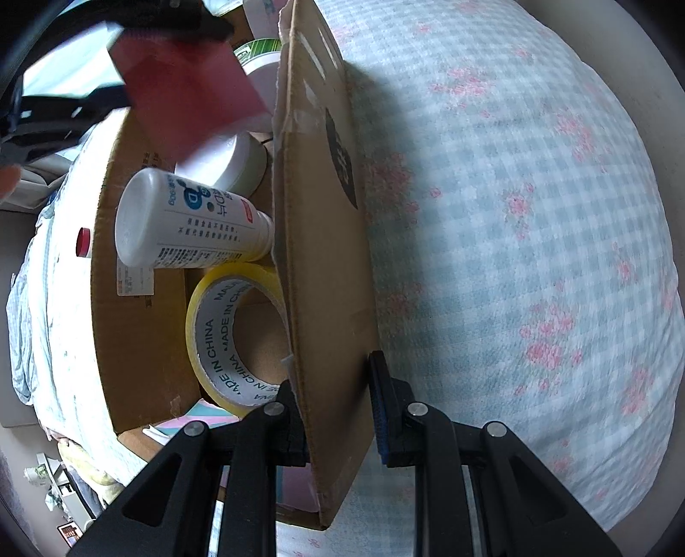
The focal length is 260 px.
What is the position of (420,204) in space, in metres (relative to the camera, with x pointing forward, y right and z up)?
(0.472, 0.150, 0.156)

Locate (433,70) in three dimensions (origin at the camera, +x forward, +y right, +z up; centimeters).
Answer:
(46.2, 22.5, 52.8)

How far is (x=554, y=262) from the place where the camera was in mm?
385

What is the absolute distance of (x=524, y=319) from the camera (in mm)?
402

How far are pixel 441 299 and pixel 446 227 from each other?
5.16 inches

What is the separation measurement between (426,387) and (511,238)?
31.8 cm

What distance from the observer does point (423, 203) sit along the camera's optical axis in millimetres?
470

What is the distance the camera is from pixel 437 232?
460mm

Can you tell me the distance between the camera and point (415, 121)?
47.6cm

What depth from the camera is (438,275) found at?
0.46 meters

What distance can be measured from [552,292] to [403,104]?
0.50 meters

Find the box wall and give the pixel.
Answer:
(326,279)

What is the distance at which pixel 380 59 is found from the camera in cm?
50.4

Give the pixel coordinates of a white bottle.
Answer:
[189, 222]

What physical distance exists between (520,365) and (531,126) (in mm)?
503

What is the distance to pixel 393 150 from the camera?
49.1cm
